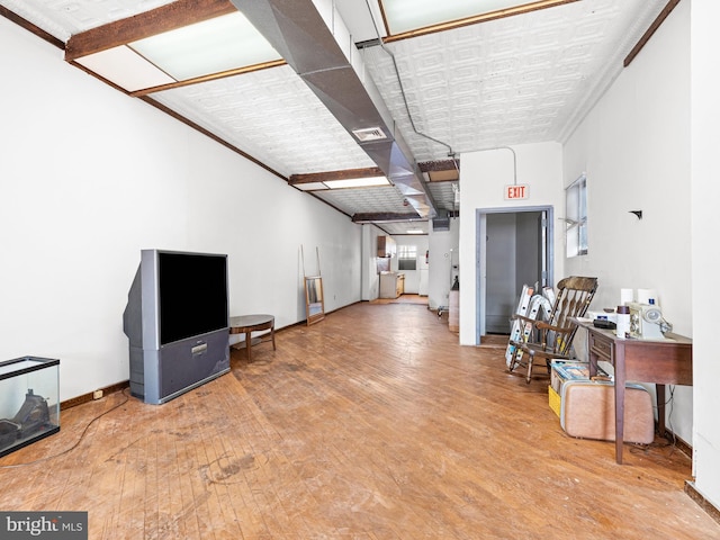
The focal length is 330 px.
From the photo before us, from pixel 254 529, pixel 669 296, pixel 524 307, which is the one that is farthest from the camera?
pixel 524 307

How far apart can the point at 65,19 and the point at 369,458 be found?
13.1 feet

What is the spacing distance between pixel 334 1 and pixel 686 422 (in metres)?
3.63

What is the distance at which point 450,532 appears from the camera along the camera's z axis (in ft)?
4.98

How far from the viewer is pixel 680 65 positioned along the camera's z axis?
214 cm

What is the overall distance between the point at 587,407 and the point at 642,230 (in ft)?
4.82

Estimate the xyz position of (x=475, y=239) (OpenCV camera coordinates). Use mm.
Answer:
(1816, -487, 5148)

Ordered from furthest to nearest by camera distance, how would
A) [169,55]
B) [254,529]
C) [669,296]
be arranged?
[169,55] → [669,296] → [254,529]

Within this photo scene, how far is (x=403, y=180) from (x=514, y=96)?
83.2 inches

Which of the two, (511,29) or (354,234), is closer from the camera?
(511,29)

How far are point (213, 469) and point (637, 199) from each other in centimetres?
372

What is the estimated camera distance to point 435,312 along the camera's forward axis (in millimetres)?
9492

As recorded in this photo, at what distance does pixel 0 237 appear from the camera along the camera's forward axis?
2428 millimetres

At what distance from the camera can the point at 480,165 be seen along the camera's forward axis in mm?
5137

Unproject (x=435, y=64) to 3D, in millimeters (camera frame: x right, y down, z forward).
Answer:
(691, -1868, 2975)

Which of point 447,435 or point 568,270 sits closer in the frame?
point 447,435

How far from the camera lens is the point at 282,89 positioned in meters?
3.45

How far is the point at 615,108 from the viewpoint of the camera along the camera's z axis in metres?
3.06

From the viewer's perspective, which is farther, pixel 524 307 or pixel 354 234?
pixel 354 234

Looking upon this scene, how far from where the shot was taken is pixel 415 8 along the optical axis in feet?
7.38

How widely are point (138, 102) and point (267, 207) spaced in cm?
258

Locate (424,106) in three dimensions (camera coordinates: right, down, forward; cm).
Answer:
(74, -186, 372)

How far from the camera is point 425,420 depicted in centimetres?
267
